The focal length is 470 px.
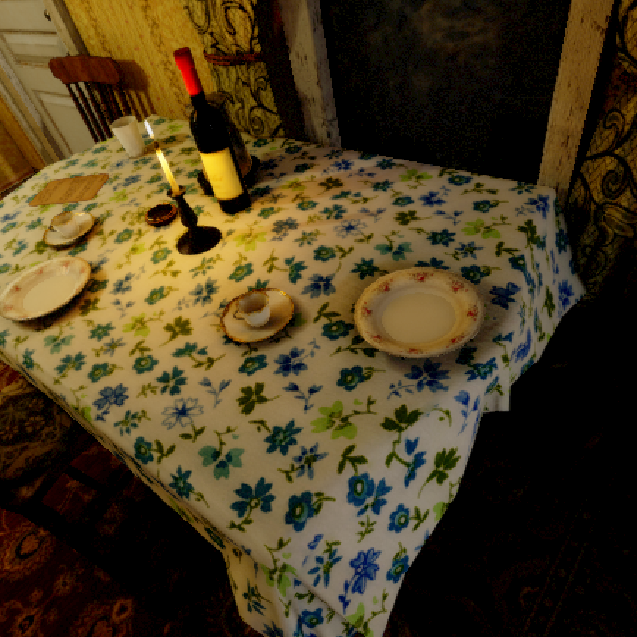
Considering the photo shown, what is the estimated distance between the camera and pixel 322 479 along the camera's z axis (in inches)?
34.7

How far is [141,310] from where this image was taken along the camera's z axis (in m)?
1.36

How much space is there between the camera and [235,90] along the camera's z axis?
201cm

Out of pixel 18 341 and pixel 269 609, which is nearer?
pixel 269 609

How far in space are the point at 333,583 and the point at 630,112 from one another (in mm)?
1276

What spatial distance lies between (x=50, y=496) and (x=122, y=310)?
1164mm

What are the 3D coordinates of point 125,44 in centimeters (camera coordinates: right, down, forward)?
(-96, -134, 248)

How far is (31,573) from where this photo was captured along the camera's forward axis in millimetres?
1737

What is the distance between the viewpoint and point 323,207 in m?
1.56

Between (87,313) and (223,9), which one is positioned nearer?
(87,313)

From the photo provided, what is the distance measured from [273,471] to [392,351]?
0.36 m

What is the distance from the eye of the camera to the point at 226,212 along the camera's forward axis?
1.64 meters

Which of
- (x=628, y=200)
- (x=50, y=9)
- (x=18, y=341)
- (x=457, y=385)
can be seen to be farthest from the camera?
(x=50, y=9)

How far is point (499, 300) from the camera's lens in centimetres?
113

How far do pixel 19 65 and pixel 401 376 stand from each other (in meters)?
3.83

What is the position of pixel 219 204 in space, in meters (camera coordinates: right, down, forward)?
(-0.34, -0.38, 1.65)

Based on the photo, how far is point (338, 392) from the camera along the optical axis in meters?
1.02

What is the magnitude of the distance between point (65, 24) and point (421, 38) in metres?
2.03

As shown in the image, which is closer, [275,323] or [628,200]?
[275,323]

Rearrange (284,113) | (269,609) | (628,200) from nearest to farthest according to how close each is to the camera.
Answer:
(269,609), (628,200), (284,113)

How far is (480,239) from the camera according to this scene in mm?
1301

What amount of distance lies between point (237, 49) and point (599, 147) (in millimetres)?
1288

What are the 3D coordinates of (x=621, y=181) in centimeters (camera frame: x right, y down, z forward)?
(78, -34, 126)
